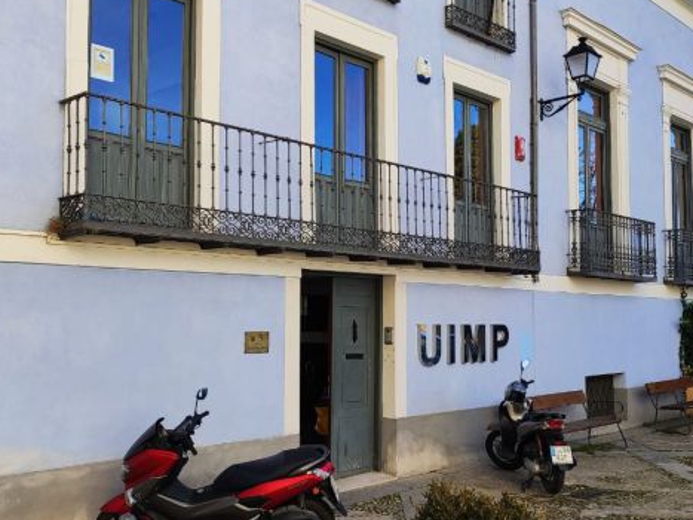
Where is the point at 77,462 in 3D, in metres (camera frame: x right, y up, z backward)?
(-1.99, -1.50, -6.27)

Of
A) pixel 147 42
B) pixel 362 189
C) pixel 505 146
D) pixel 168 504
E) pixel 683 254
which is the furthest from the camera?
pixel 683 254

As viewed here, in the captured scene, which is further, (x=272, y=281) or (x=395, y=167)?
(x=395, y=167)

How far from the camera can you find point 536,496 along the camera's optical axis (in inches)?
321

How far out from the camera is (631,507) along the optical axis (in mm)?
7649

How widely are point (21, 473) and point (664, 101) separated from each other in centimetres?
1223

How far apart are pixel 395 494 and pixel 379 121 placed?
3.97 metres

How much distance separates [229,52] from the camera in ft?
24.6

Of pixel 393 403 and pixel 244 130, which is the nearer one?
pixel 244 130

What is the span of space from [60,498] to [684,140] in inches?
519

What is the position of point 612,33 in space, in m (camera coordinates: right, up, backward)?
(4.19, 3.57, -12.90)

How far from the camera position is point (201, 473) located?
705 centimetres

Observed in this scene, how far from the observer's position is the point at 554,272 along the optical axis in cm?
1139

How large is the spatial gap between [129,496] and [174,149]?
9.51ft

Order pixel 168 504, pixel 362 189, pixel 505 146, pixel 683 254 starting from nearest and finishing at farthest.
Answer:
pixel 168 504, pixel 362 189, pixel 505 146, pixel 683 254

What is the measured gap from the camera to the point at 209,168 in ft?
23.6

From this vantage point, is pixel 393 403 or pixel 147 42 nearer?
pixel 147 42

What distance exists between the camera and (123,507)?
598 centimetres

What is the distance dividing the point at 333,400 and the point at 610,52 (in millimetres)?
7665

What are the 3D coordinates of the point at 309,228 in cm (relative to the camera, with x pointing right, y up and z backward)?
(-35, 31, -797)

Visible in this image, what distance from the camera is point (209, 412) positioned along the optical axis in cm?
705

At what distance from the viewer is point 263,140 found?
7.71 m

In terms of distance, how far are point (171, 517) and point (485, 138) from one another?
6716 millimetres
